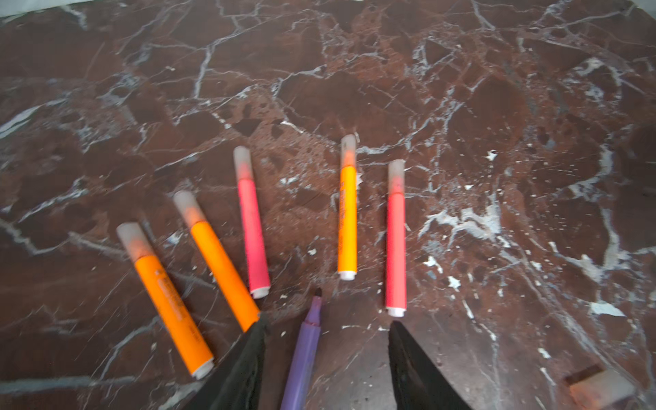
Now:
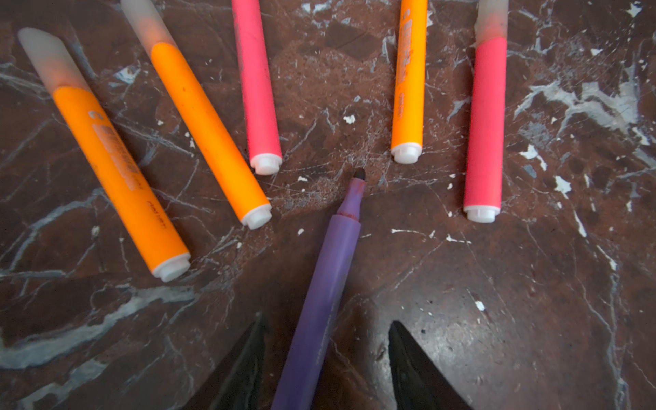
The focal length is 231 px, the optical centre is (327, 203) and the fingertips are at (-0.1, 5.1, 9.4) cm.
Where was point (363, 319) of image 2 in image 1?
[326, 394]
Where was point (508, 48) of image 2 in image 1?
[410, 193]
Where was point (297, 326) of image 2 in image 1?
[282, 403]
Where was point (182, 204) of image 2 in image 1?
[208, 322]
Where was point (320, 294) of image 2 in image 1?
[295, 380]
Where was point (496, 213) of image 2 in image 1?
[404, 311]
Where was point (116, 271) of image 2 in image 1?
[166, 374]
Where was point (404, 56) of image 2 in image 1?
[342, 212]
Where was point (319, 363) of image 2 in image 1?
out of view
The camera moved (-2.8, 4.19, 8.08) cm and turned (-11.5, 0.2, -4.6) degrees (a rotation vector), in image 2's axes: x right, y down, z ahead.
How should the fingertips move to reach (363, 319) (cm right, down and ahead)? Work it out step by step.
Match in image 1: (326, 394)
Lens distortion: small
With the camera's turn undone = (326, 394) rotated by (11.5, -0.2, 4.6) degrees = (314, 326)
Parallax in x = 314 - 363 = -49 px
Pixels from centre = 314 - 327 = -13 px
Depth = (focal length * move right - pixels from centre * move ahead) / parallax = (231 * (-2.8) - (-13) * 8.08) / (-49) = (-646.8 - (-105.04)) / (-49) = -541.76 / (-49) = 11.1 cm
Right of the camera ≈ 1.8 cm
Down from the camera ≈ 5.2 cm
Offset = (right, down, depth) - fingertips = (1.8, 5.2, 11.1) - (-0.1, 5.1, 9.4) = (1.9, 0.1, 1.7) cm
Between the fingers? maybe
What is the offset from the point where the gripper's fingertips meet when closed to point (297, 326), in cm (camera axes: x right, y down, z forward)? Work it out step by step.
Match in image 1: (282, 403)
Lens distortion: small
With the camera's turn undone = (282, 403) rotated by (11.5, -0.2, 4.6) degrees = (275, 330)
Parallax in x = 275 - 297 = -22 px
Pixels from centre = 275 - 327 = -52 px
Depth = (focal length * move right - pixels from centre * move ahead) / parallax = (231 * (-2.8) - (-52) * 8.08) / (-22) = (-646.8 - (-420.16)) / (-22) = -226.64 / (-22) = 10.3 cm
Right of the camera ≈ -1.3 cm
Down from the camera ≈ 5.1 cm
Offset = (right, down, depth) - fingertips = (-1.3, 5.1, 10.3) - (-0.1, 5.1, 9.4) = (-1.2, 0.0, 0.9) cm
Between the fingers? maybe
